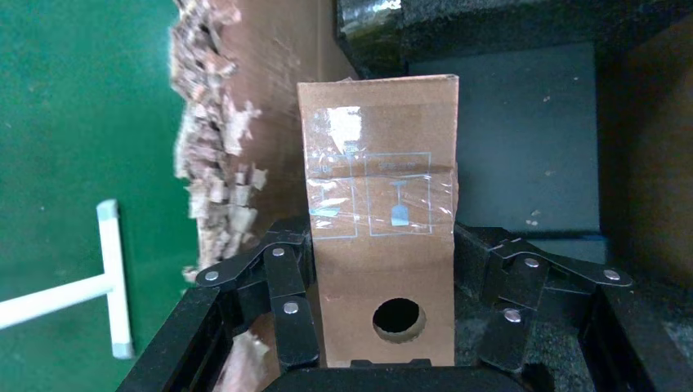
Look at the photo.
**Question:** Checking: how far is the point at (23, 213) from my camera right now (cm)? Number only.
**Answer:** 41.4

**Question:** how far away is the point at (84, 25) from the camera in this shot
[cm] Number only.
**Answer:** 36.1

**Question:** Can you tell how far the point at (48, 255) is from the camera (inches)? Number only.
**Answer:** 16.4

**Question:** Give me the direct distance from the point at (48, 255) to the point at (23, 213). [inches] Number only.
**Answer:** 2.2

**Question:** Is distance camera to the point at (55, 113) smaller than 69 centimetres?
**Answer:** Yes.

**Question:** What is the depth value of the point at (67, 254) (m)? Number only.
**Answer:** 0.410

